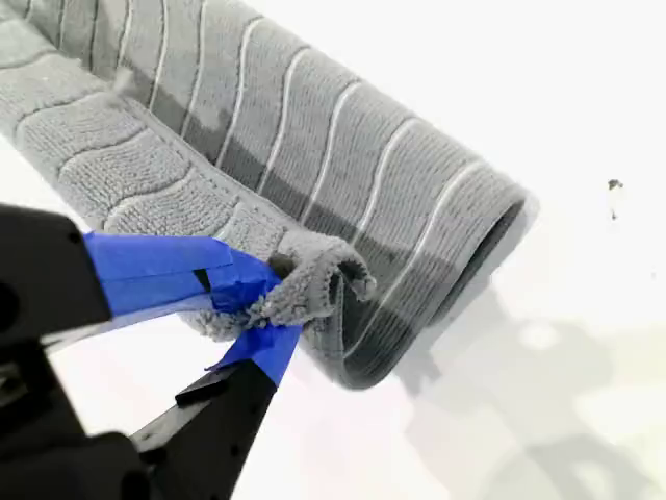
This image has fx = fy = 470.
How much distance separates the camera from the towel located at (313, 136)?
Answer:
The distance from the camera to the towel located at (313, 136) is 0.183 meters.
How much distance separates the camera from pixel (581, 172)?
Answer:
The distance from the camera to pixel (581, 172) is 0.152 meters.
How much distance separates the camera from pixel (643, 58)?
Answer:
The distance from the camera to pixel (643, 58) is 0.137 meters.
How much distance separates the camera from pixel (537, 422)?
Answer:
The distance from the camera to pixel (537, 422) is 0.176 meters.
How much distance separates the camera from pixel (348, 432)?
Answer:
The distance from the camera to pixel (348, 432) is 0.227 meters.
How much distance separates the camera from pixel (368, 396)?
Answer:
The distance from the camera to pixel (368, 396) is 0.215 meters.
